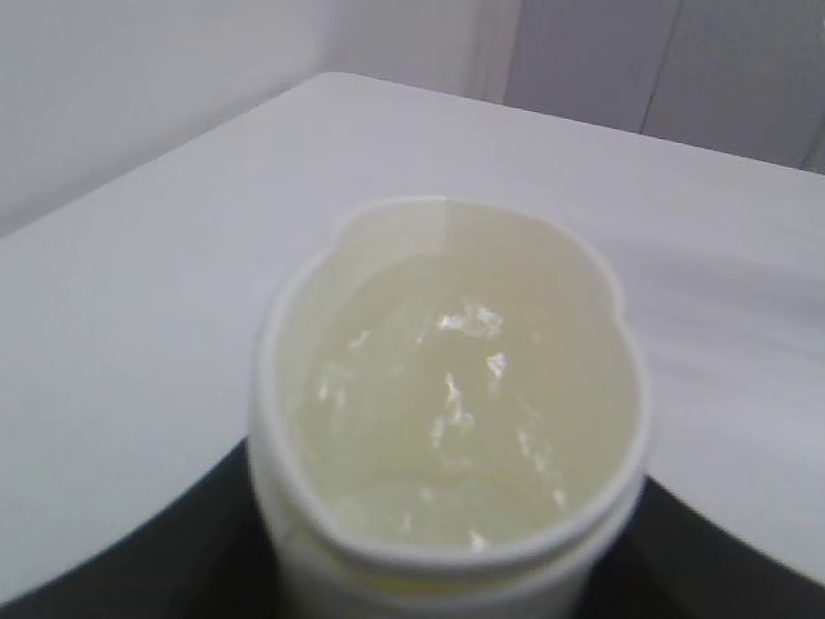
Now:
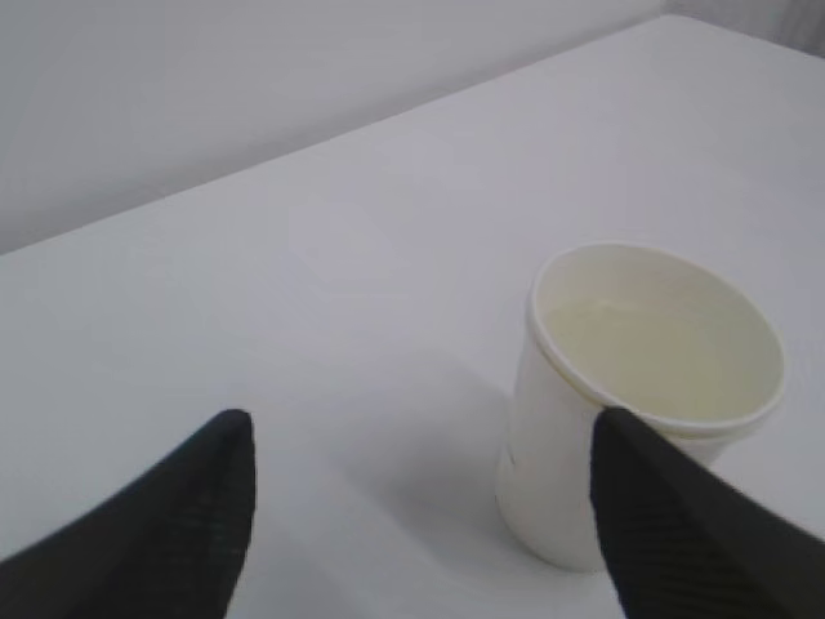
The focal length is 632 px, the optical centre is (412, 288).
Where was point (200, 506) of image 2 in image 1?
on the gripper
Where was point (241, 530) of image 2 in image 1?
on the gripper
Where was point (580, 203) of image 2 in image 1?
[115, 426]
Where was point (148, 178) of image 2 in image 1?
out of view
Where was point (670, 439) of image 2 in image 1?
on the gripper
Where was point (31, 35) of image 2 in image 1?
out of view
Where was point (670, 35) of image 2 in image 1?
[321, 97]
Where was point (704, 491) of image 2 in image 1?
on the gripper
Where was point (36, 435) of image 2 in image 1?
out of view
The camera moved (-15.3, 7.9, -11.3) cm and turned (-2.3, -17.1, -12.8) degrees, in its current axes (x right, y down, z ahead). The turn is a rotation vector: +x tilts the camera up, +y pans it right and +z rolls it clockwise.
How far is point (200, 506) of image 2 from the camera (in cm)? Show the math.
In image 1: it moves with the camera, so can't triangulate
Depth ≈ 9.4 cm
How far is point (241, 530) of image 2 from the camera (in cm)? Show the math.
In image 1: it moves with the camera, so can't triangulate
Depth ≈ 11.2 cm
